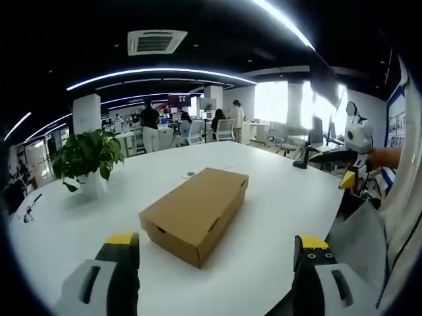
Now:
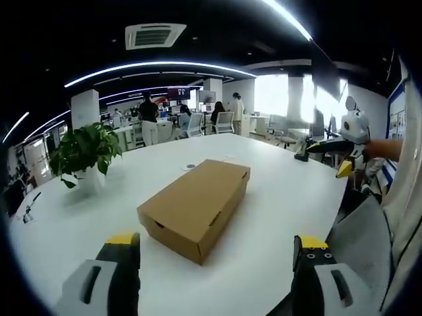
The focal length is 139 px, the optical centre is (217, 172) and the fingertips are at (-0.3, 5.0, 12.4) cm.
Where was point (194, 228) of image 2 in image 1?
[193, 233]
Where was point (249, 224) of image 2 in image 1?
[247, 231]
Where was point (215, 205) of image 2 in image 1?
[214, 212]
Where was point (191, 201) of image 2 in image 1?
[191, 208]
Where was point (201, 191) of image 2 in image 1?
[200, 199]
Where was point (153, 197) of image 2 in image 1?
[154, 203]
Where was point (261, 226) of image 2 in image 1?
[259, 232]
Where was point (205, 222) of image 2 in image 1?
[204, 228]
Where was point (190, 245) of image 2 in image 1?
[189, 249]
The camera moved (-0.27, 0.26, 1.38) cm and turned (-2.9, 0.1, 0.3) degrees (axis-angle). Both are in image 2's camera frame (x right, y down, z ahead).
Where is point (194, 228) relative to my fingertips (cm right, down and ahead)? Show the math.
Match in image 1: (193, 233)
Lens distortion: small
Corrected for the turn = (193, 233) rotated by (2.9, -0.1, -0.3) degrees = (194, 225)
Shift in y = 225 − 228 = -3 px, too small to triangulate
Estimated depth ≈ 21.2 cm
Right of the camera ≈ -3.8 cm
Down from the camera ≈ 9.2 cm
From the fingertips = (right, down, depth) − fingertips = (-3.8, 9.2, 21.2) − (-0.3, 5.0, 12.4) = (-3.5, 4.2, 8.8) cm
Would the fingertips close on that exact spot? no
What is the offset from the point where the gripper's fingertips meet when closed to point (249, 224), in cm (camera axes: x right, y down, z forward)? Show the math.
Match in image 1: (247, 231)
Lens distortion: small
Corrected for the turn = (247, 231) rotated by (2.9, -0.1, -0.3) degrees = (246, 223)
Shift in x = 246 − 249 = -3 px, too small to triangulate
Estimated depth ≈ 33.1 cm
Right of the camera ≈ 8.1 cm
Down from the camera ≈ 13.4 cm
From the fingertips = (right, down, depth) − fingertips = (8.1, 13.4, 33.1) − (-0.3, 5.0, 12.4) = (8.4, 8.4, 20.7) cm
Would the fingertips close on that exact spot? no
